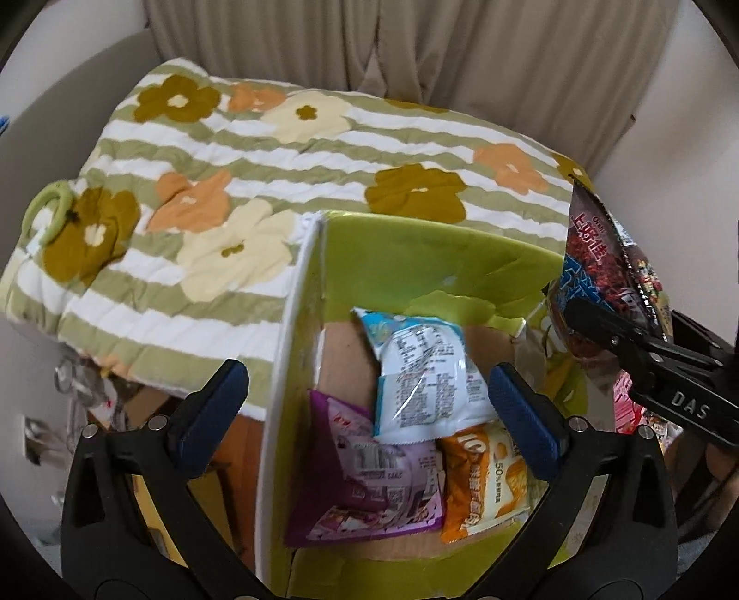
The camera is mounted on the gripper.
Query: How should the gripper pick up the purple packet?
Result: Pinch it gently by an edge so that the contents aren't crushed.
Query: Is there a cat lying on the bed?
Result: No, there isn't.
Query: From the camera, how far is the orange packet @ x=484, y=480? [metres]
Result: roughly 0.173 m
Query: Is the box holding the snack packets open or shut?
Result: The box is open at the top.
Query: From where the camera stands, is the purple packet @ x=365, y=484 or the surface at x=235, y=364 closer?
Result: the surface at x=235, y=364
Query: distance from camera to the white-and-blue packet @ x=425, y=374? [metres]
Result: roughly 0.192 m
